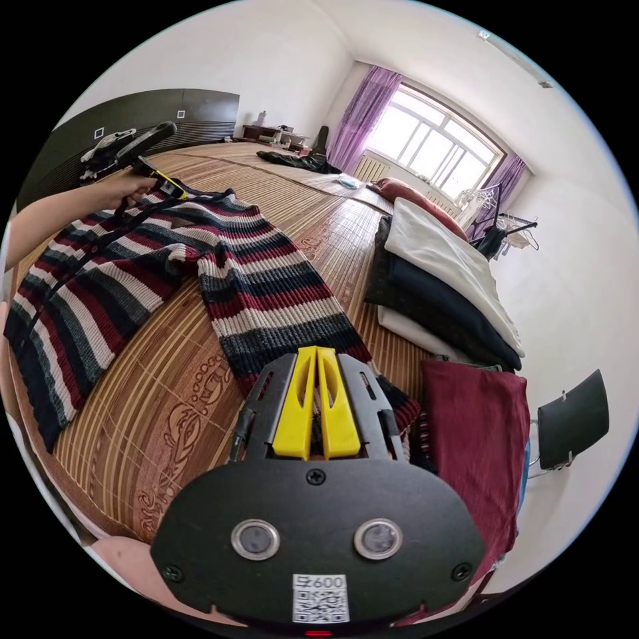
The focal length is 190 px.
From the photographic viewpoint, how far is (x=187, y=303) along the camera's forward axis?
227 mm

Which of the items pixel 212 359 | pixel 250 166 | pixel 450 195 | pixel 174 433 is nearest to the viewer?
pixel 174 433

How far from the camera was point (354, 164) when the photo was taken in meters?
2.700

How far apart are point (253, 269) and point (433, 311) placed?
12.18 inches

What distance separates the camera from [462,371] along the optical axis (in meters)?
0.248

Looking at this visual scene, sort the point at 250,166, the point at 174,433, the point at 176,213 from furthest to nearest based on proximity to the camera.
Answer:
1. the point at 250,166
2. the point at 176,213
3. the point at 174,433

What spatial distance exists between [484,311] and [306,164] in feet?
4.423

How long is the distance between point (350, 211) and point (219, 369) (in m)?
0.635

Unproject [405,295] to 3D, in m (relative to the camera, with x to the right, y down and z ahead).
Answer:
(0.140, -0.052, 0.287)

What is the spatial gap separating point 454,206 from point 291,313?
411.2 centimetres

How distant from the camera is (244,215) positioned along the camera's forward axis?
0.381 m

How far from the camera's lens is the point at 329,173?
1064 millimetres

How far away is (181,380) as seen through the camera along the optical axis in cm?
17.4

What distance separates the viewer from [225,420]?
16.8 cm

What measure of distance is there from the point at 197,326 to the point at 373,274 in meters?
0.288

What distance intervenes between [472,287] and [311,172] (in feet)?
3.719

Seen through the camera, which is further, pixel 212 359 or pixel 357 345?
pixel 357 345

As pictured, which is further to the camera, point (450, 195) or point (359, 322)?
point (450, 195)

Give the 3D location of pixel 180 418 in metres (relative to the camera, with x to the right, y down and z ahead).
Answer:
(-0.150, 0.097, 0.153)

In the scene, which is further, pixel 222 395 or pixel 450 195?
pixel 450 195

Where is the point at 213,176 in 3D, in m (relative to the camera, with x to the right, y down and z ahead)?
(-0.424, -0.597, 0.523)

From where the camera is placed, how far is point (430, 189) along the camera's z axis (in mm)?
2574

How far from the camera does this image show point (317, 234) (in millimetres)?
420
